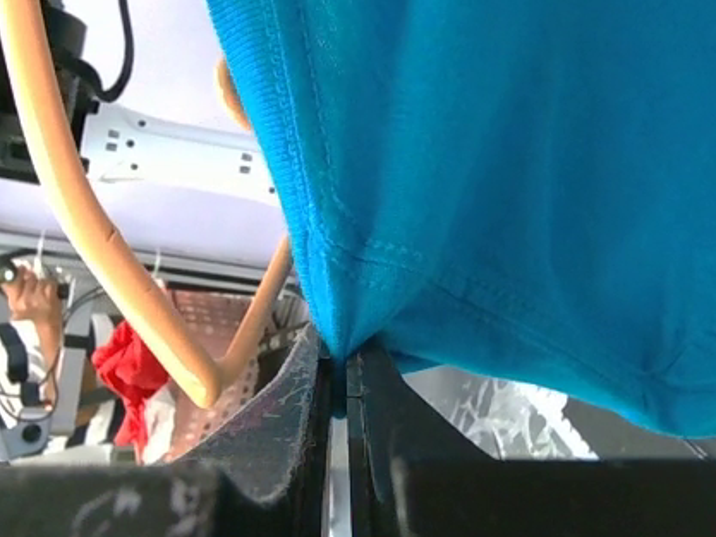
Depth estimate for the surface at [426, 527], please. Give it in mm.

34 mm

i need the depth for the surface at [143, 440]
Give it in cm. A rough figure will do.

100 cm

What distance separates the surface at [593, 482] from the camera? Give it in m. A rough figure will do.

0.03 m

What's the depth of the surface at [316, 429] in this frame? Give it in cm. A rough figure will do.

9 cm

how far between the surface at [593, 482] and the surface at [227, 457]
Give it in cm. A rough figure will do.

5 cm

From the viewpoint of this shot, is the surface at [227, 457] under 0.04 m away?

No

